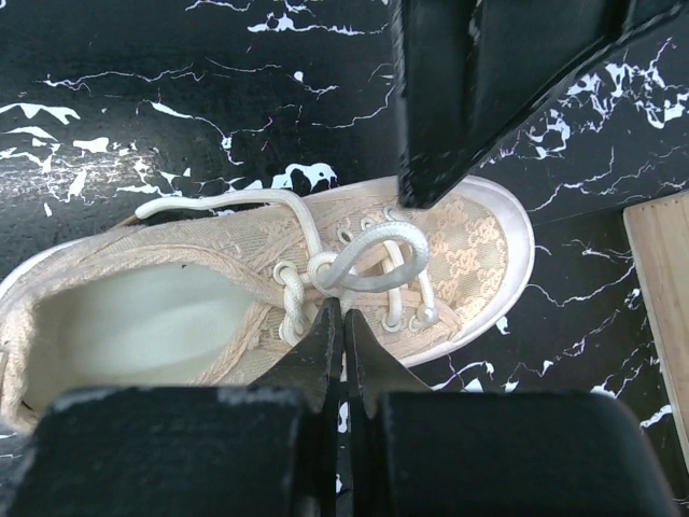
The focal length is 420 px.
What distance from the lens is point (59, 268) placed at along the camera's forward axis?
0.401 ft

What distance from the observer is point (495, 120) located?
13.7cm

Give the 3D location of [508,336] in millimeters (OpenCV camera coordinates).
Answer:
(102, 47, 269)

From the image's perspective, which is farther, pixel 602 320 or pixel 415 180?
pixel 602 320

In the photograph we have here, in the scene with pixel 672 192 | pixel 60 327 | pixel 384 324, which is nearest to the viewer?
pixel 60 327

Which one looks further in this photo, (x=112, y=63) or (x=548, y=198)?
(x=548, y=198)

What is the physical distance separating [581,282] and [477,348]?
101mm

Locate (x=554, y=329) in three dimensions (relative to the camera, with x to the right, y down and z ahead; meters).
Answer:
(0.139, 0.045, 0.283)

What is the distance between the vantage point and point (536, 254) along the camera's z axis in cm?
28.4

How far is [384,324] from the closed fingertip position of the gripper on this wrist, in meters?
0.03

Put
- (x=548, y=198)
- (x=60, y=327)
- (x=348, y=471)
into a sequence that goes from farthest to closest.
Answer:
(x=548, y=198)
(x=60, y=327)
(x=348, y=471)

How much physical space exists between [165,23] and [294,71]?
0.07m

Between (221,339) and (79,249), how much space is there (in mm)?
58

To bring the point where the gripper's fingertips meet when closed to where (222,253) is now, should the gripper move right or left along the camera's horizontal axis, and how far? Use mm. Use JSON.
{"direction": "left", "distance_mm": 39}

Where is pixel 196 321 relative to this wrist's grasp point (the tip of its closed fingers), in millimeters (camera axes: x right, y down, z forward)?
(-56, 3, 12)

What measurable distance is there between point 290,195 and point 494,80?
7.8 centimetres

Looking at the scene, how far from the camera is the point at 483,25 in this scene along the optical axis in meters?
0.12

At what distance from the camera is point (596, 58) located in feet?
0.38

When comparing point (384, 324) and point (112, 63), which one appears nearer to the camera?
point (384, 324)

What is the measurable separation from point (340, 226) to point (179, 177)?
9.4cm

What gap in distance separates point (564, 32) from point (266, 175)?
0.15 metres

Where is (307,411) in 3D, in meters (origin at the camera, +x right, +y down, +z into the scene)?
(-0.004, 0.015, 0.041)

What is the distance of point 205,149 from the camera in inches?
8.35

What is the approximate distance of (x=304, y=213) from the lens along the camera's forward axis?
0.15 meters

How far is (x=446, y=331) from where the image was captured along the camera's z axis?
0.20m

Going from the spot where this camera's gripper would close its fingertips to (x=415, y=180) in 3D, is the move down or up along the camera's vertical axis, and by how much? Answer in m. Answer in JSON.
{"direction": "up", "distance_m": 0.050}

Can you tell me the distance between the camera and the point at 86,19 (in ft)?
0.65
